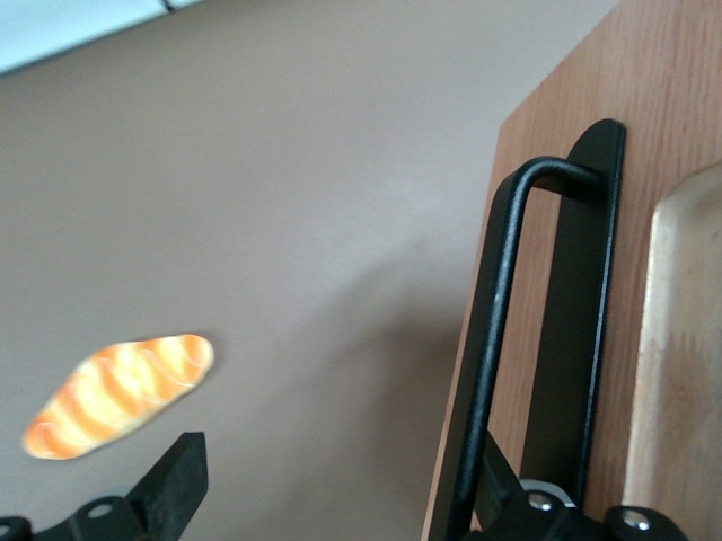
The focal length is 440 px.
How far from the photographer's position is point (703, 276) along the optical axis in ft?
0.407

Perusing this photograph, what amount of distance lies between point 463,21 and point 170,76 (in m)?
0.305

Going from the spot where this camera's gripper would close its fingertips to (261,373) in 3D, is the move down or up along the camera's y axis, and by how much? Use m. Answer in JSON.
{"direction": "down", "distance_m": 0.028}

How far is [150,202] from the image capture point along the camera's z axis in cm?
37.4

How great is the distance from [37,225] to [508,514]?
40.5cm

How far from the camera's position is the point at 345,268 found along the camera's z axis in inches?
15.48

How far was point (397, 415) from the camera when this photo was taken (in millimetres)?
378

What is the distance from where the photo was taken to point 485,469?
119 mm

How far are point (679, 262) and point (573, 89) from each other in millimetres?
95

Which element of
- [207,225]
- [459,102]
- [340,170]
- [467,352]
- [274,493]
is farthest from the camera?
[459,102]

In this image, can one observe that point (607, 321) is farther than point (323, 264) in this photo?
No

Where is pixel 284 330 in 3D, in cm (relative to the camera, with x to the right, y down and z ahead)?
(-6.8, 4.6, 37.4)

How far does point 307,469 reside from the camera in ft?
1.173

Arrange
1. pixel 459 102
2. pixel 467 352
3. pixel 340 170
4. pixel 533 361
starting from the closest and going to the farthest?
1. pixel 467 352
2. pixel 533 361
3. pixel 340 170
4. pixel 459 102

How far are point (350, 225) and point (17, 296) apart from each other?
10.78 inches

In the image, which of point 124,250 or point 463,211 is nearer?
point 124,250

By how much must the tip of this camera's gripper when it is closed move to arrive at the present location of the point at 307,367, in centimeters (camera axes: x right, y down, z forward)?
(-3.6, 2.5, 20.8)

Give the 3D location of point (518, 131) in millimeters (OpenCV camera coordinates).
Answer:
(79, -75, 224)

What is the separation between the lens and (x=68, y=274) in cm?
35.1

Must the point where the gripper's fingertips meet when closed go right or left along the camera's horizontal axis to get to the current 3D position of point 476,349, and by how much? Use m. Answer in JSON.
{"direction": "right", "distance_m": 0.044}

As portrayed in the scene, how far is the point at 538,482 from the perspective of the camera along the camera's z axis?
5.57 inches

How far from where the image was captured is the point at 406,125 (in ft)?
1.411

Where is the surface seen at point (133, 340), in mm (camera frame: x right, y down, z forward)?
(-186, 52, 351)

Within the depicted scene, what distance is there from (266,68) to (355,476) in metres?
0.380

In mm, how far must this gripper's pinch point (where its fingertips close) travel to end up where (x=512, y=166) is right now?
151

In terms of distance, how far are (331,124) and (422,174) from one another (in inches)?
3.91
